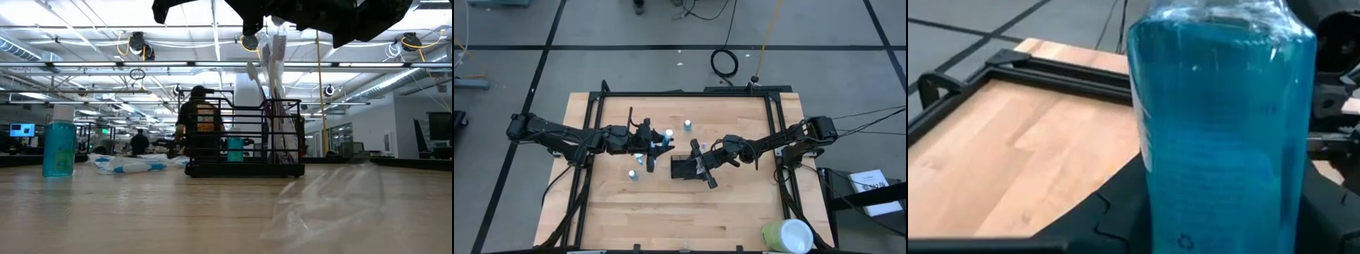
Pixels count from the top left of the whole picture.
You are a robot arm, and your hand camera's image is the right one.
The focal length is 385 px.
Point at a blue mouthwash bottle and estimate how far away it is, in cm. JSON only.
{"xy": [1220, 109], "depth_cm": 6.7}
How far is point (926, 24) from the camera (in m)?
2.737
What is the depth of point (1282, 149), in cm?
6.9
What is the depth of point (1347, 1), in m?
0.197
